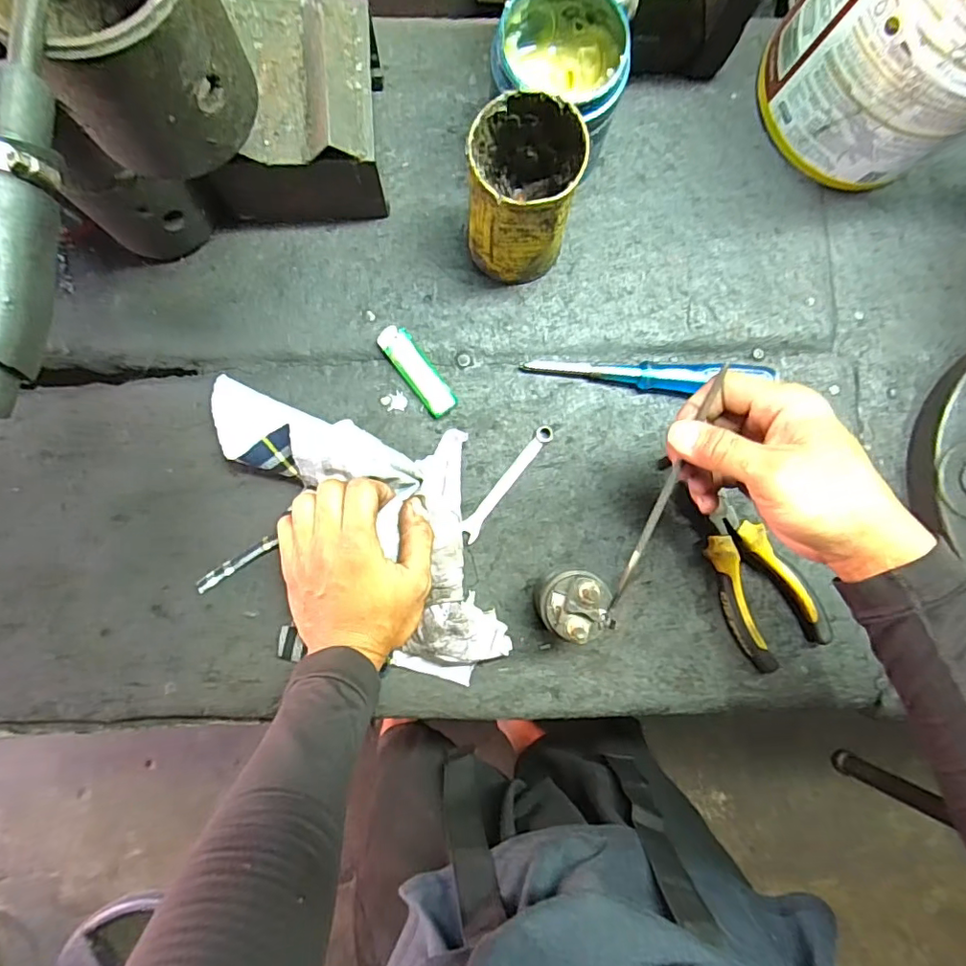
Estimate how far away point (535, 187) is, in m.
0.35
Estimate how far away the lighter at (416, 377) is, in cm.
42.9
